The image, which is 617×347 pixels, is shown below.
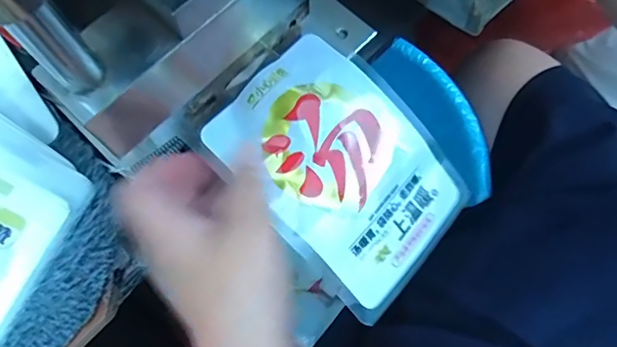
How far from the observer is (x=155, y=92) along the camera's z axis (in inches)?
13.01

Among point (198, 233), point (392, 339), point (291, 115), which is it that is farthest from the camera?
point (392, 339)

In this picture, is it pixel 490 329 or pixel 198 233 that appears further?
pixel 490 329

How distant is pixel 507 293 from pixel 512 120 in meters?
0.25

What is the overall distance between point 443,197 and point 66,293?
0.27 metres

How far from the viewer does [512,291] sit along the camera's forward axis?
35.0 cm

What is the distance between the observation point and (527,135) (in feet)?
1.75

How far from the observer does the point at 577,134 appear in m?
0.51

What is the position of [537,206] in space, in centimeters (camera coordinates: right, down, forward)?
(20.7, 3.0, 45.2)

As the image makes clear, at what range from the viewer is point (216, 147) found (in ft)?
1.05

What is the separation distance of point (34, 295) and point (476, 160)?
0.43 metres

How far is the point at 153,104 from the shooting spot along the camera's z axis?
12.55 inches

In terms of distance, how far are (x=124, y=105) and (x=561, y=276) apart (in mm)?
313

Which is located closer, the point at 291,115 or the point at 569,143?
the point at 291,115

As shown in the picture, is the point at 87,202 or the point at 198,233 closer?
the point at 198,233

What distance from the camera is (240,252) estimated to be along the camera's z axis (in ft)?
0.94

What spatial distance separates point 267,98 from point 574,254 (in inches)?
9.75

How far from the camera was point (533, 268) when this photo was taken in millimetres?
369

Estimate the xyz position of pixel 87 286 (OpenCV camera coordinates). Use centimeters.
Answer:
(-15.0, 7.6, 33.9)

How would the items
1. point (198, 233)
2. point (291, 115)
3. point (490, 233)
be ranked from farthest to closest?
point (490, 233)
point (291, 115)
point (198, 233)

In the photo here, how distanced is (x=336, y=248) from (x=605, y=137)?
0.33 metres

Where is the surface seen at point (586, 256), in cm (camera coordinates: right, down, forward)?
(19.6, 5.8, 35.2)

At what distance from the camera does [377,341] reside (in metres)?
0.40
